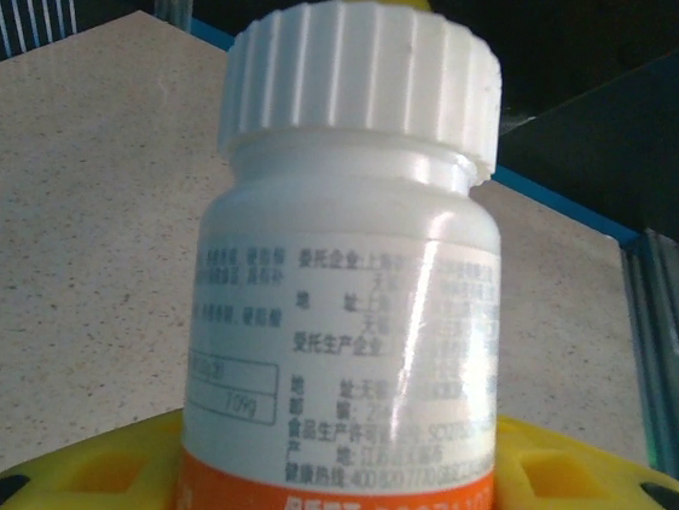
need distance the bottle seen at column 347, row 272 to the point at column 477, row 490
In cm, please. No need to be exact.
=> Approx. 3 centimetres
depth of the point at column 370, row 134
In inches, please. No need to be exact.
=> Approx. 2 inches
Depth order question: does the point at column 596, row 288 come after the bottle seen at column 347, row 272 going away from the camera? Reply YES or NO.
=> YES
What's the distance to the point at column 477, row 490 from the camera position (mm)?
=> Approx. 56 millimetres
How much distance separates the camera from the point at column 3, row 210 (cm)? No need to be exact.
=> Approx. 35 centimetres
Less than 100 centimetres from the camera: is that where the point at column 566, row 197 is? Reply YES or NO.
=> YES
